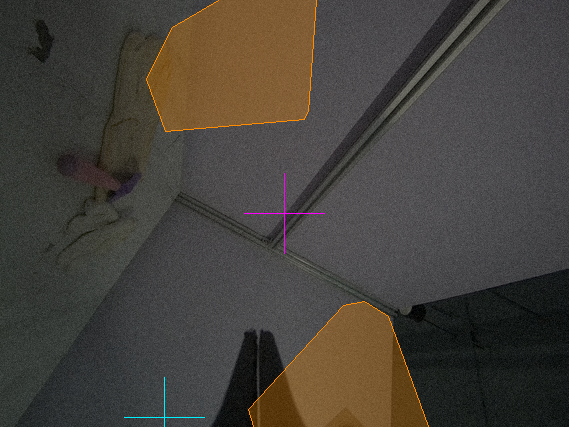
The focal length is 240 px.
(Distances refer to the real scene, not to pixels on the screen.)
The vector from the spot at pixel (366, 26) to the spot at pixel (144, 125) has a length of 15 inches.
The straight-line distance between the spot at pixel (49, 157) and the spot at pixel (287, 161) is 18 inches.
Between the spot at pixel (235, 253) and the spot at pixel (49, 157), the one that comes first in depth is the spot at pixel (49, 157).
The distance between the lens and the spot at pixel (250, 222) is 34 inches.
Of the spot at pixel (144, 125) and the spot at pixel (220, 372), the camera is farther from the spot at pixel (220, 372).
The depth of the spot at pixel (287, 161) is 24 inches.
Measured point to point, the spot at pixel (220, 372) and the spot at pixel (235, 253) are 13 inches apart.
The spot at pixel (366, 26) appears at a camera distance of 15 inches.
